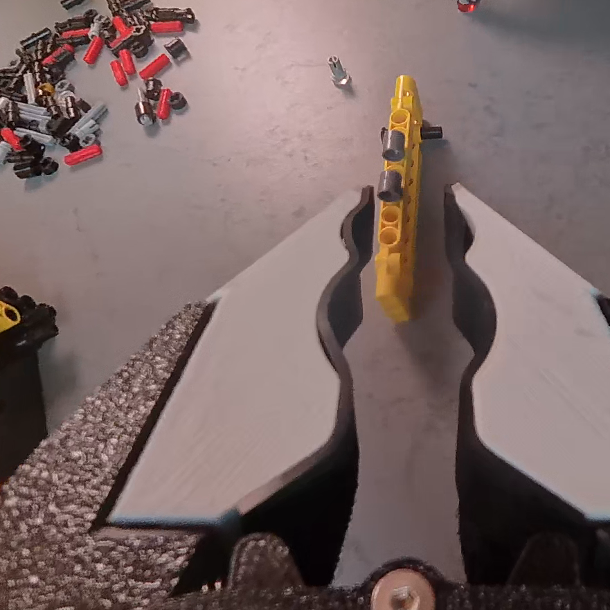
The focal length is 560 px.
Query: Estimate the distance from the camera to pixel x=12, y=161. I need it in centimetres. Leave out the unit.
Result: 28.6
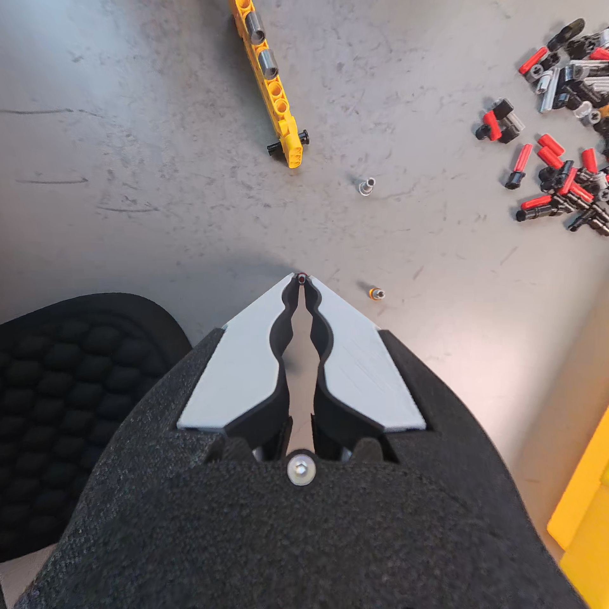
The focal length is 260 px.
Query: Estimate the distance from the camera to the orange-tipped pin at x=376, y=293. I need it in centimetres. Leave out the unit.
Result: 15.3
